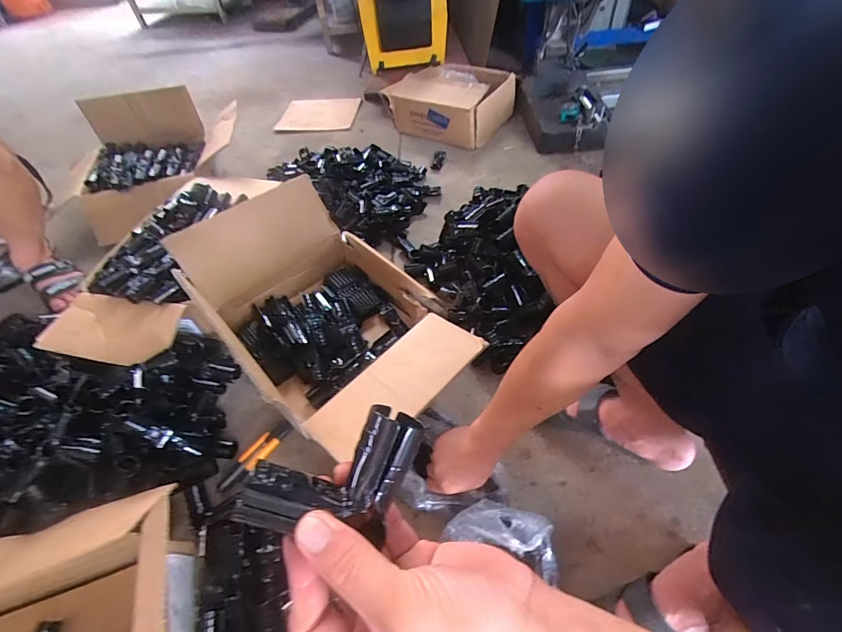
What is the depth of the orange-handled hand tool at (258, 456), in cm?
71.4
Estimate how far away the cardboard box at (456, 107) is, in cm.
133.7
